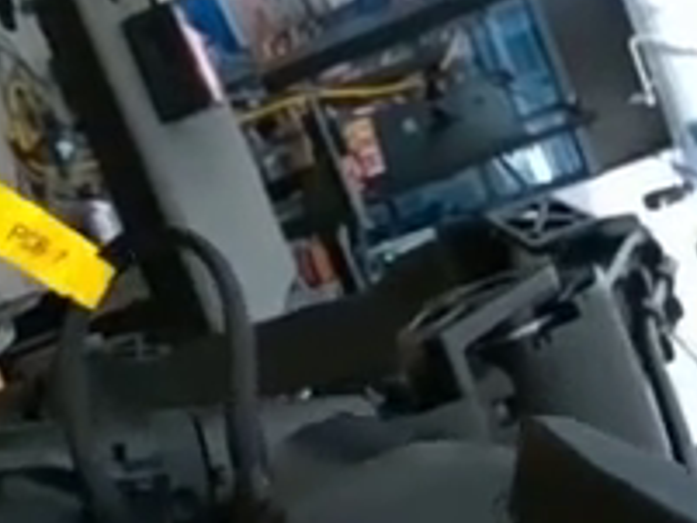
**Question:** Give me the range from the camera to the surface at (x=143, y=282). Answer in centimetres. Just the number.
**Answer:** 107

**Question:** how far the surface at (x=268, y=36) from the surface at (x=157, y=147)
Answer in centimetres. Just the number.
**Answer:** 32

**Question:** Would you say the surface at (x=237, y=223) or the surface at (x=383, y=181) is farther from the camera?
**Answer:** surface at (x=383, y=181)

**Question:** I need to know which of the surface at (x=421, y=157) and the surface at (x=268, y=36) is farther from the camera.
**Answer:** surface at (x=421, y=157)

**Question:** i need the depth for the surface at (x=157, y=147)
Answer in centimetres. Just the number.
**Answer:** 104

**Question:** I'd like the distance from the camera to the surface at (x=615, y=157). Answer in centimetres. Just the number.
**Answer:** 535

